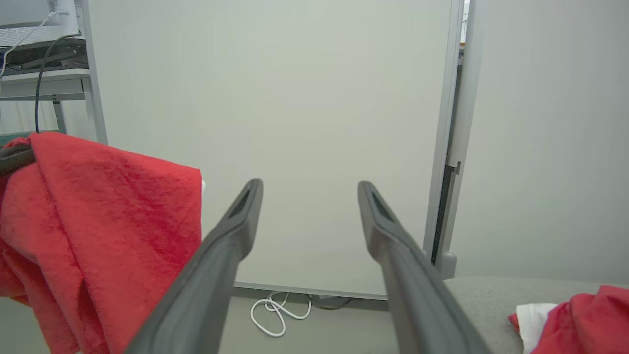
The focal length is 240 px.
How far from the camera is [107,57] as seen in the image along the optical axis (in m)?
0.656

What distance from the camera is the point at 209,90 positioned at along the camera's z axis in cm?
64.1

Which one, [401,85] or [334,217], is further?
[334,217]

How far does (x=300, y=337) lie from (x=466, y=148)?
0.683 m

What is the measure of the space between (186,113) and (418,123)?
619 millimetres

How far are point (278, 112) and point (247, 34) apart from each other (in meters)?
0.203

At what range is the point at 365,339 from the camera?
2.238ft

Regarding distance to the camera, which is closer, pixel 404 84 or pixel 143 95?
pixel 404 84

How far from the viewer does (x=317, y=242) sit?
0.718 meters

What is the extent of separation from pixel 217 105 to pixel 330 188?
1.250 ft

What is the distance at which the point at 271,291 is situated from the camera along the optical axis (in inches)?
33.79

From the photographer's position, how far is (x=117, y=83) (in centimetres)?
67.2

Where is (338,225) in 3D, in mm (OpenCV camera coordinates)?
(78, 142, 696)

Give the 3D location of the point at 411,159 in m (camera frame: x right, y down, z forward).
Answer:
(0.258, -0.046, 0.620)

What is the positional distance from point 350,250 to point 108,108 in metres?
0.831

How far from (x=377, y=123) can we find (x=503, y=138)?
0.307m

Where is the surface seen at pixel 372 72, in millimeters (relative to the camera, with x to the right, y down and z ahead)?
(146, -252, 578)

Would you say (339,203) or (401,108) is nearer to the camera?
(401,108)

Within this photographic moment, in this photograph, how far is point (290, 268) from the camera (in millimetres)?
755

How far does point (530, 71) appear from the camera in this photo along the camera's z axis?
524 mm

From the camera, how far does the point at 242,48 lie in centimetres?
60.3
